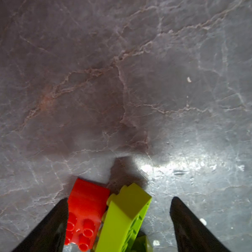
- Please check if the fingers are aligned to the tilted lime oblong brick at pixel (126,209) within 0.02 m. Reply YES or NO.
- YES
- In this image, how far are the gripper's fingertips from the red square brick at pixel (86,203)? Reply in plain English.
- Distance from the claw tips to the red square brick at pixel (86,203) is estimated at 0.037 m.
